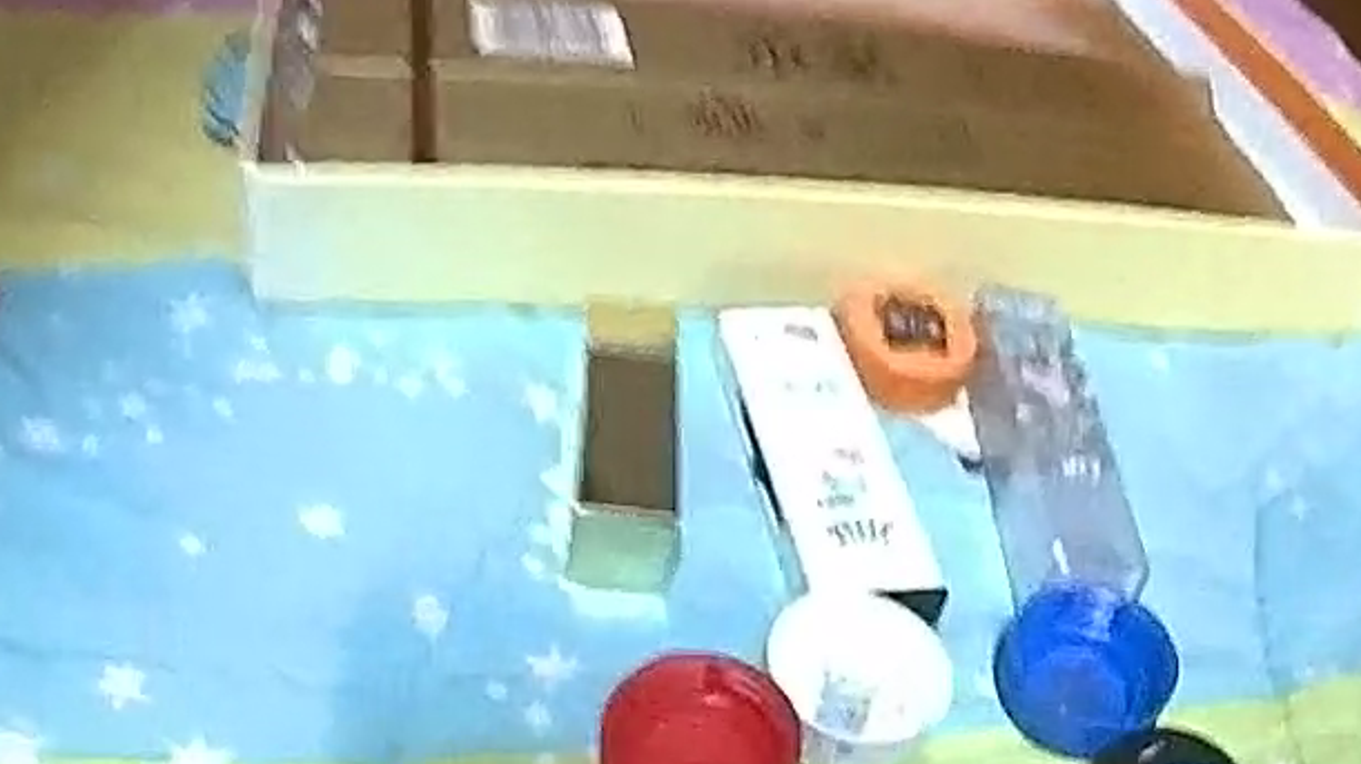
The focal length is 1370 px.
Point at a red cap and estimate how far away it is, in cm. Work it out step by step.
Position in the image: (700, 747)
Opposite edges: (598, 741), (797, 763)
Size in pixels = √((797 - 598)² + (763 - 741)²) = 200 px
Real size ≈ 3.0 cm
Distance = focal length × real size / size in pixels = 1370 × 3.0 / 200 = 20.6 cm
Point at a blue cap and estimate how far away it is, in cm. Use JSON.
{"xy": [1083, 667], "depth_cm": 21.2}
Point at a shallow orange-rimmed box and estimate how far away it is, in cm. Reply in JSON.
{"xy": [947, 34], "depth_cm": 39.8}
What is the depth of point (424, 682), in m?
0.215
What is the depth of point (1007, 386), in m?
0.255
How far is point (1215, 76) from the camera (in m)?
0.394
